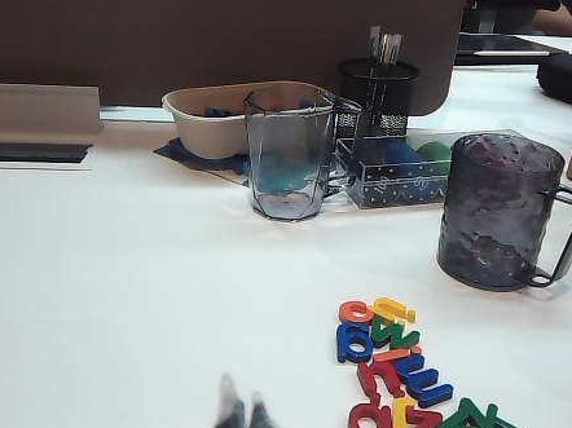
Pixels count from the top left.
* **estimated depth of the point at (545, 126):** 0.803 metres
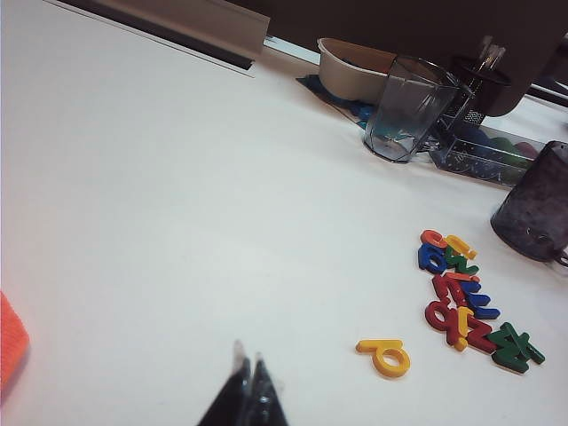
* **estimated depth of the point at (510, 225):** 0.415 metres
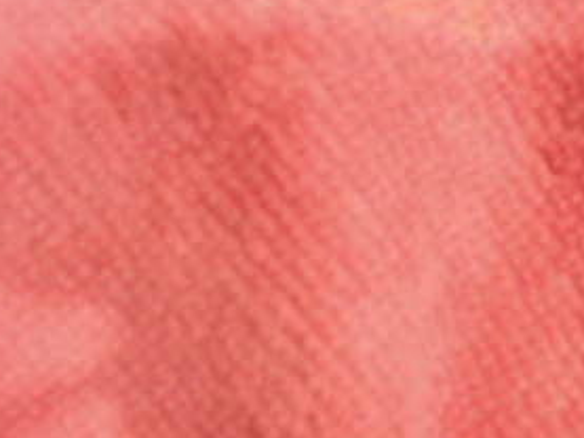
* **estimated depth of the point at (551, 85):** 0.110 metres
